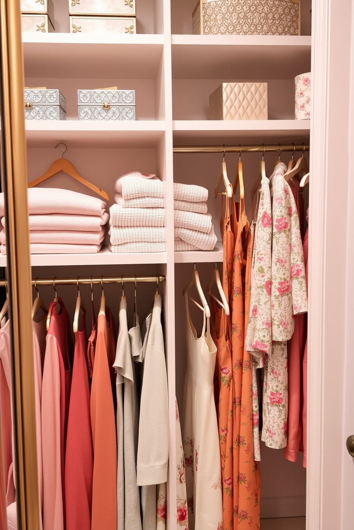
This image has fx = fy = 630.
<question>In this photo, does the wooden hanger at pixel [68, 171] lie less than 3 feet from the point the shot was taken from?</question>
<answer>No</answer>
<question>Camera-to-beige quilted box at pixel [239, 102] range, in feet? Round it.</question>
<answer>8 feet</answer>
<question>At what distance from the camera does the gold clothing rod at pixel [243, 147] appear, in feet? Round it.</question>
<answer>8 feet</answer>
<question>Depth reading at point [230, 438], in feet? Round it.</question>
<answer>8 feet</answer>
